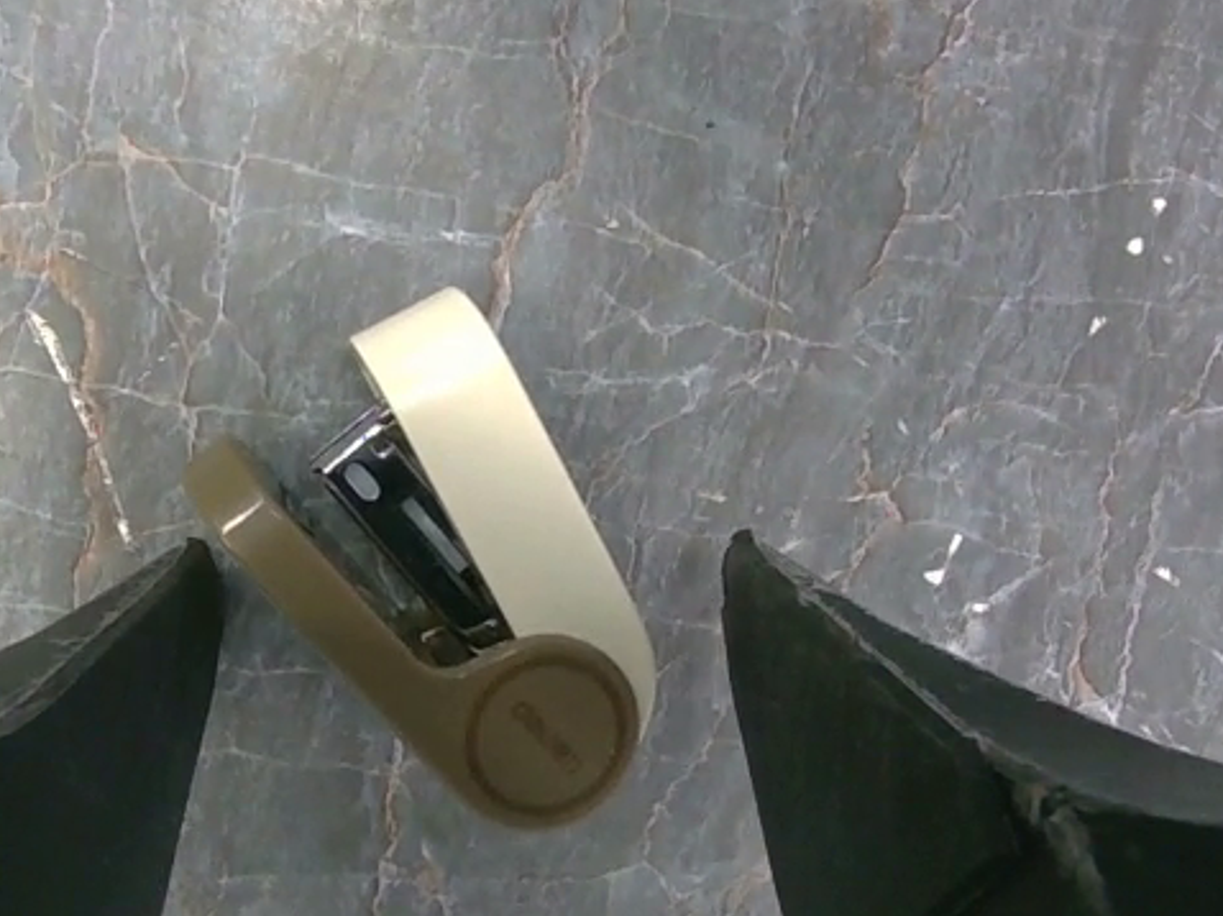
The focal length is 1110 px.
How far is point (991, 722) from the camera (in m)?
0.086
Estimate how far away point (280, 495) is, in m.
0.141
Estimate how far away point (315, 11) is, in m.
0.145
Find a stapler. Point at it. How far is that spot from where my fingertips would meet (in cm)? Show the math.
Where the fingertips would meet: pixel (466, 563), depth ≈ 15.0 cm
Stapler: pixel (502, 671), depth ≈ 13.6 cm
Forward = object depth - fingertip depth = 13.6 - 15.0 = -1.4 cm
Right of the fingertips ≈ 0.5 cm
Down from the fingertips ≈ 1.2 cm
Straight-line distance = √(forward² + right² + down²) = √((-1.4)² + 0.5² + 1.2²) = 1.9 cm
